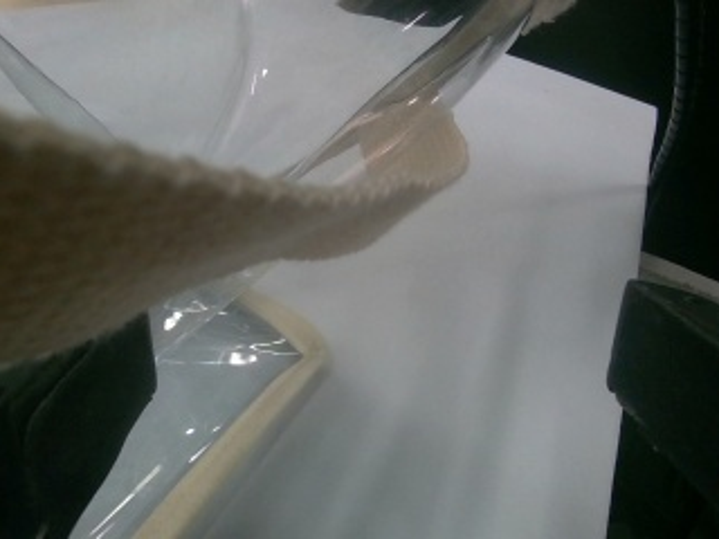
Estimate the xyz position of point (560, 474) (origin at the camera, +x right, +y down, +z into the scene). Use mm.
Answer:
(71, 73, 176)

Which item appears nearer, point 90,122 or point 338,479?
point 338,479

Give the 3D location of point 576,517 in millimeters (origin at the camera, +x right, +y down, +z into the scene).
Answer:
(71, 82, 165)

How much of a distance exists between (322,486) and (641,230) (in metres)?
0.274

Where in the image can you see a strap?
[79,225]

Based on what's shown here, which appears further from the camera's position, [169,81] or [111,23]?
[111,23]

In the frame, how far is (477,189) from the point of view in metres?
0.323

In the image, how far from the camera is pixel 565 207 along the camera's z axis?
32.7 cm

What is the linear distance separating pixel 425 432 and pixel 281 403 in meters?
0.053

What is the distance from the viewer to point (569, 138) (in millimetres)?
425

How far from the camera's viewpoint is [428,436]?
0.175m

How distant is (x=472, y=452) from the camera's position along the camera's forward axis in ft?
0.572

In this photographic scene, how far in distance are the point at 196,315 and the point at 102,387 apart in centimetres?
10.9

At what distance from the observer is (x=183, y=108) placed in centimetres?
32.1

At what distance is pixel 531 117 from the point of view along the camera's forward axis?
444 mm

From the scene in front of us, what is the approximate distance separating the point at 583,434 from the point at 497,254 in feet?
0.349

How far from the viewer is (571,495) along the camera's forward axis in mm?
171

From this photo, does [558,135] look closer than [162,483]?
No
